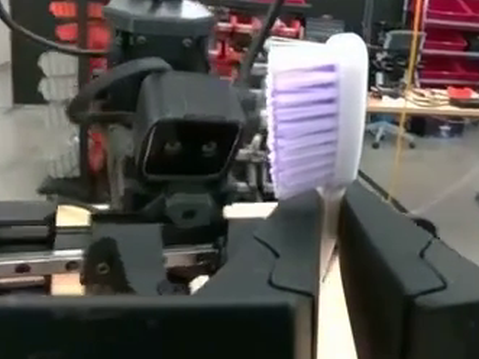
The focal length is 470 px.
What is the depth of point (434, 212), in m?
3.024
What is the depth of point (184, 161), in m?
0.235
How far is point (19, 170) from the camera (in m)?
2.978
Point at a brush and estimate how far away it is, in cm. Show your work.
Location: (317, 71)
Edges: (316, 44), (316, 188)
Size in pixels = 188 − 44 = 144 px
Physical size ≈ 2.9 cm
Distance from the camera = focal length × physical size ÷ size in pixels = 470 × 2.9 ÷ 144 = 9.5 cm
